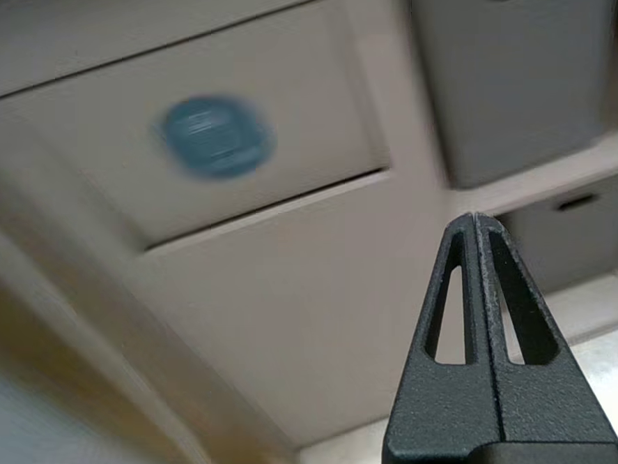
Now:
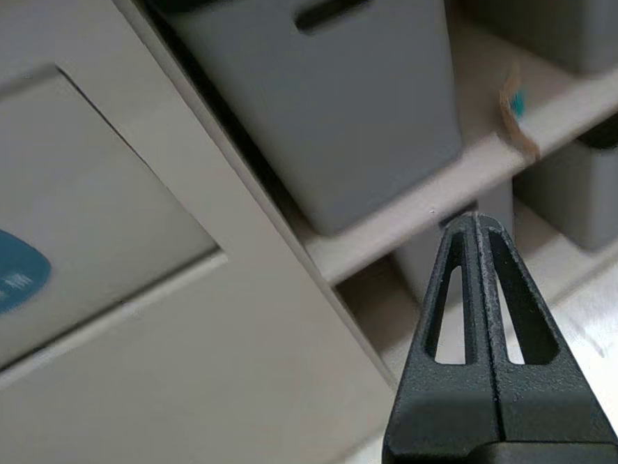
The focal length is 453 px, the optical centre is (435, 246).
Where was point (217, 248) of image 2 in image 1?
[380, 169]
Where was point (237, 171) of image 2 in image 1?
[418, 104]
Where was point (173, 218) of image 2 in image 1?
[361, 131]
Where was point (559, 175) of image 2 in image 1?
out of view
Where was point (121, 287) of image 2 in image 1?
[309, 180]
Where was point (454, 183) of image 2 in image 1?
[584, 164]
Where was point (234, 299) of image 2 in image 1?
[383, 215]
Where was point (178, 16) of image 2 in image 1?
out of view
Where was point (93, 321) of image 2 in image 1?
[283, 202]
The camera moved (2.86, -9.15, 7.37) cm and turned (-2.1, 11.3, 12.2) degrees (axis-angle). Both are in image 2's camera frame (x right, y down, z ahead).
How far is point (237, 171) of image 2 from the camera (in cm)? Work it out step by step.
In image 1: (418, 104)
Lens distortion: small
Corrected for the turn = (418, 104) rotated by (2.1, -11.3, -12.2) degrees = (293, 97)
Shift in y = 97 − 171 = -74 px
Pixels from centre = 97 − 246 = -149 px
Depth = (focal length × move down − pixels from centre × move ahead) ÷ shift = (453 × (-9.15) − (-149) × 7.37) ÷ (-74) = (-4144.95 − (-1098.13)) ÷ (-74) = -3046.82 ÷ (-74) = 41.2 cm
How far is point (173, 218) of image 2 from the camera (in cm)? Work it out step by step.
In image 1: (361, 131)
Lens distortion: small
Corrected for the turn = (361, 131) rotated by (2.1, -11.3, -12.2) degrees = (238, 135)
Shift in y = 135 − 218 = -83 px
Pixels from centre = 135 − 246 = -111 px
Depth = (focal length × move down − pixels from centre × move ahead) ÷ shift = (453 × (-9.15) − (-111) × 7.37) ÷ (-83) = (-4144.95 − (-818.07)) ÷ (-83) = -3326.88 ÷ (-83) = 40.1 cm
